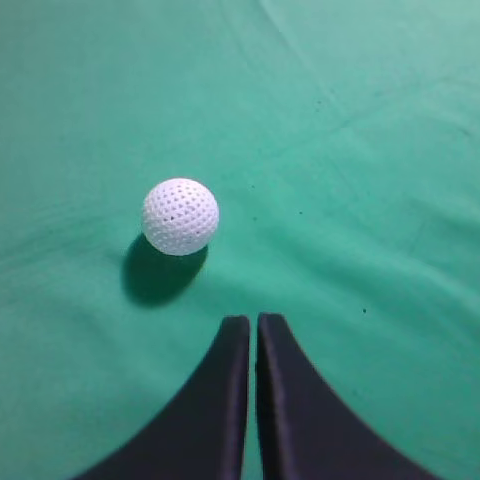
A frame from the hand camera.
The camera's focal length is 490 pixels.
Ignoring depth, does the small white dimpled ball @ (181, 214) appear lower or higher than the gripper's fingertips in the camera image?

higher

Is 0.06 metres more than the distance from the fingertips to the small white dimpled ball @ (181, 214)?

no

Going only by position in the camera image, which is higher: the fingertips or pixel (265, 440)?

the fingertips

